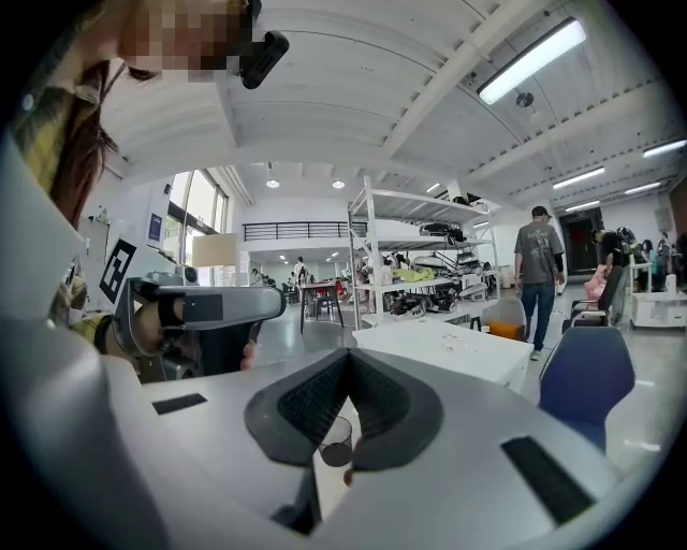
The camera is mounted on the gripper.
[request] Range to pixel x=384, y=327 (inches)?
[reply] 42.4
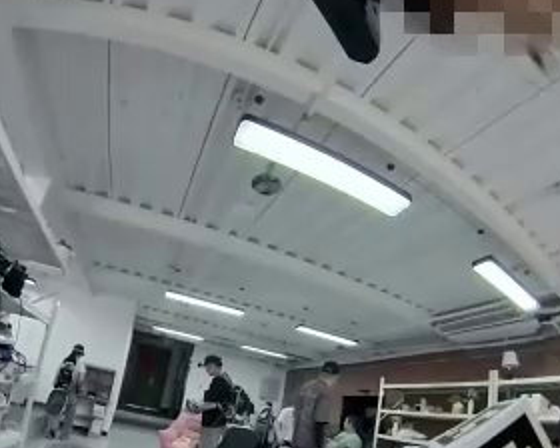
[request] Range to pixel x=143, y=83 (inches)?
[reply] 74.0
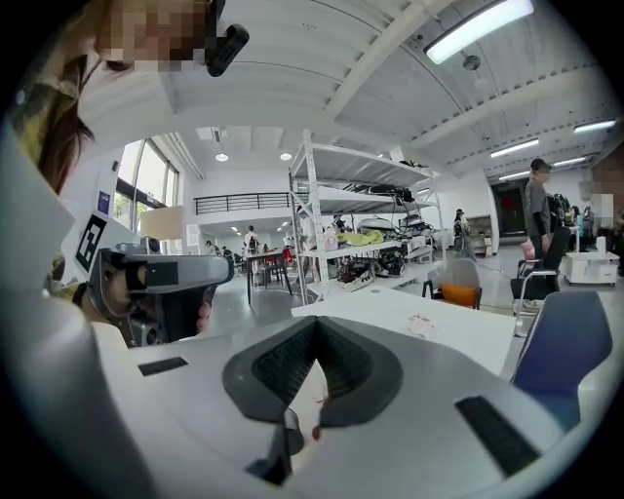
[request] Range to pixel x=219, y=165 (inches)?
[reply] 234.0
